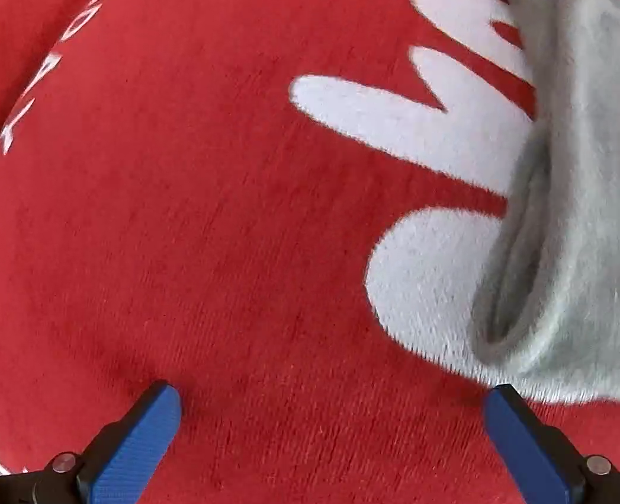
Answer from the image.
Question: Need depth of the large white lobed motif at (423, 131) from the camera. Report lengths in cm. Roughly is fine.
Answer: 12 centimeters

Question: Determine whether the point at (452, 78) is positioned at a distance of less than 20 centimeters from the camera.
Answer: Yes

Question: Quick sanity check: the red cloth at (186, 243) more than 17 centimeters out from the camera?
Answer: No

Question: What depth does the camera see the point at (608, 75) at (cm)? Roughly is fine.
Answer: 11 centimeters

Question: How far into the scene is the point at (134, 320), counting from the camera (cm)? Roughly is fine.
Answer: 12 centimeters

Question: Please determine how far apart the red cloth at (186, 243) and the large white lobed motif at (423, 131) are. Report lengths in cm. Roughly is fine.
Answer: 9 centimeters

